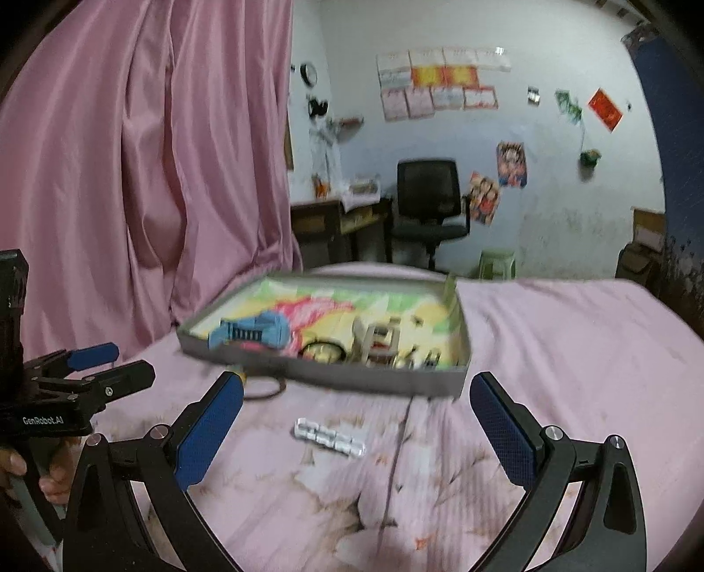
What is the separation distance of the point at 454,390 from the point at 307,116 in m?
1.897

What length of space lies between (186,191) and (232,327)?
48.5cm

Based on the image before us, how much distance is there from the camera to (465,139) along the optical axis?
5.594 feet

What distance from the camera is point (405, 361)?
284 millimetres

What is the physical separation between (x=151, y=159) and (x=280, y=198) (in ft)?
2.020

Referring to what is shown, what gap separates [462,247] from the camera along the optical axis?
2.009 metres

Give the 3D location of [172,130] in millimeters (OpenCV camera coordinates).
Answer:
(-447, -412, 461)

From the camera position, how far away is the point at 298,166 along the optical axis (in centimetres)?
147.1

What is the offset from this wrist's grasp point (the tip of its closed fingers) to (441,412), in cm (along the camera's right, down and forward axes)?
(7.2, 5.9, 7.2)

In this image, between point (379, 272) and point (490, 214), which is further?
point (490, 214)

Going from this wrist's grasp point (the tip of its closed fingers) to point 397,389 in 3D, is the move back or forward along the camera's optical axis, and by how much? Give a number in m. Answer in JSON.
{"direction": "forward", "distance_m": 0.105}

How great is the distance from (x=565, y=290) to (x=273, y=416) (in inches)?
21.87

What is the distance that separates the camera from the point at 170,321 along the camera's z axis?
55.2cm

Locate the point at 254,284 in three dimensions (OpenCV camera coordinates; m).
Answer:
(-0.185, -0.022, 0.480)

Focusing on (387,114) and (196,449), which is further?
(387,114)

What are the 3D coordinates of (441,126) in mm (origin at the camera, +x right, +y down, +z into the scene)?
(686, -1324, 1725)

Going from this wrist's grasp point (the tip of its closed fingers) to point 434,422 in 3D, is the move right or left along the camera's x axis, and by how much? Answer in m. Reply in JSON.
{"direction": "right", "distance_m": 0.063}

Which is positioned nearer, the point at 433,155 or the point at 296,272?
the point at 296,272

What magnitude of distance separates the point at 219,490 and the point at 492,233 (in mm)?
2214

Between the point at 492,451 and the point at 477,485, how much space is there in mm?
31

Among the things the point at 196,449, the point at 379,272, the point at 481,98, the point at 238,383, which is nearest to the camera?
the point at 196,449

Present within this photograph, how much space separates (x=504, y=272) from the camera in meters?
1.691

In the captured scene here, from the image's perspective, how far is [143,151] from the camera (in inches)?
16.48

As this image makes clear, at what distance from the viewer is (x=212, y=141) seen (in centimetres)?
73.6

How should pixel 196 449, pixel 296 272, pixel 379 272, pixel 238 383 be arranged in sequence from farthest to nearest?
pixel 379 272
pixel 296 272
pixel 238 383
pixel 196 449

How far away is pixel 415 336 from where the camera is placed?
0.331m

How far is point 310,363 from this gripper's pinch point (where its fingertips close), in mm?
126
